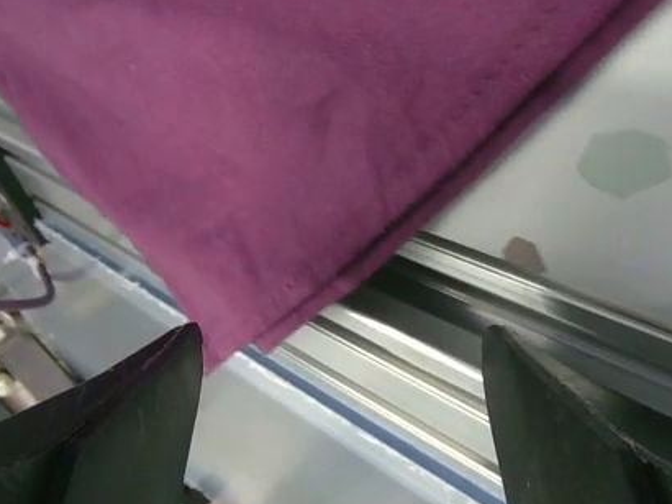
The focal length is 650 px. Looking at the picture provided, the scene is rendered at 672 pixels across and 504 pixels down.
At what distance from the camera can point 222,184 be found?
0.17 metres

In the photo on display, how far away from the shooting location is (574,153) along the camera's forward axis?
9.1 cm

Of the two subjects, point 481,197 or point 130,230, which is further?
point 130,230

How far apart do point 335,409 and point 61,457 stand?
0.535 ft

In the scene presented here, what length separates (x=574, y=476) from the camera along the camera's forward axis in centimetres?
8.9

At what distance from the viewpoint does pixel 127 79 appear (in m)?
0.17

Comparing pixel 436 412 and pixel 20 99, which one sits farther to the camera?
pixel 20 99

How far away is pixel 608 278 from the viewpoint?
0.10m

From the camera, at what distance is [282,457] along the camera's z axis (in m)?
0.34

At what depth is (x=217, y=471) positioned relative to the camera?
1.786 feet

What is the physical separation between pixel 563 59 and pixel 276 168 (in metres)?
0.08

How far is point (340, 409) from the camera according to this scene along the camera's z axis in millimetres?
230

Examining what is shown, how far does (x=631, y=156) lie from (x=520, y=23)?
23 mm

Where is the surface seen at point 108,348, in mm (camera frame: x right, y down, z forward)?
(-172, 73, 489)

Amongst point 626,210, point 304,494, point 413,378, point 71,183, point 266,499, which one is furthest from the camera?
point 266,499

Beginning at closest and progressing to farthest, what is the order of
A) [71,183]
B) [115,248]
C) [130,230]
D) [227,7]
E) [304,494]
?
[227,7] < [130,230] < [71,183] < [115,248] < [304,494]

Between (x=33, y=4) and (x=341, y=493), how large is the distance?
0.24 meters

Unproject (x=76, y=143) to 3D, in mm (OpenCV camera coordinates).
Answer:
(-87, -36, 216)

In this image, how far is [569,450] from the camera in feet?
0.30

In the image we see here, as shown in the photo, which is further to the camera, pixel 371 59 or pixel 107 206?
pixel 107 206

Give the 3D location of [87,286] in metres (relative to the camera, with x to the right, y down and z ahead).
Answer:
(-0.152, 0.021, 0.395)

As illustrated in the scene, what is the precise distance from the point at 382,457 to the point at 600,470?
6.27 inches

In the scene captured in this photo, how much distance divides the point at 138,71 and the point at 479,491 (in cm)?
15.3
